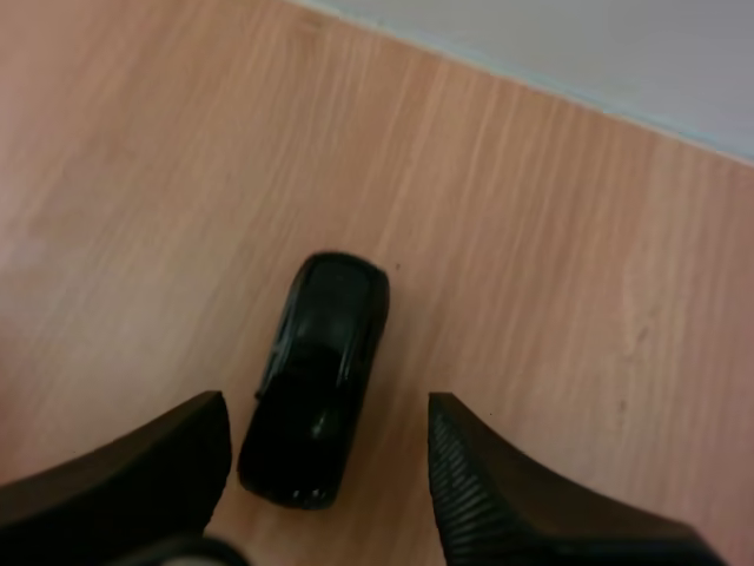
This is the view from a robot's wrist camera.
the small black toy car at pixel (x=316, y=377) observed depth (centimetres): 11.8
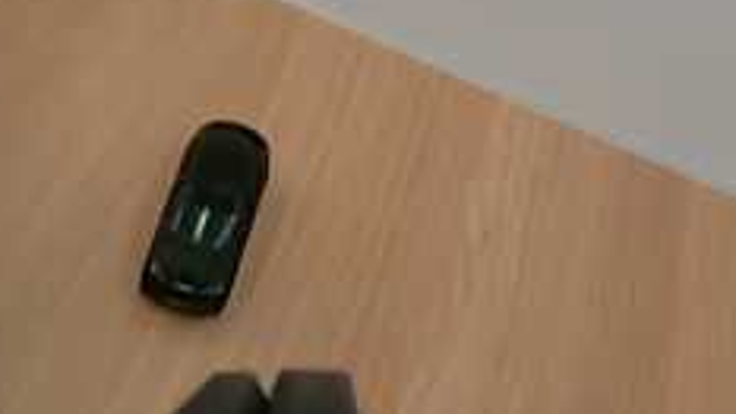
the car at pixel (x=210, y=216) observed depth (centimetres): 37.5
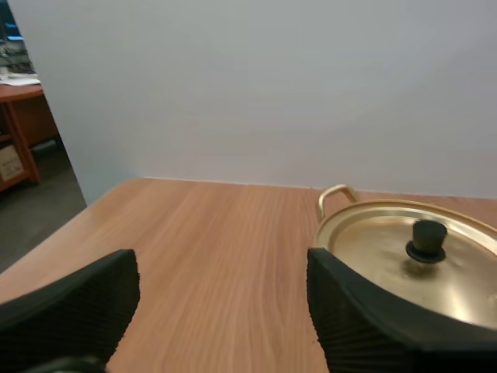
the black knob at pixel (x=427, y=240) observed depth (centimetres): 21.8
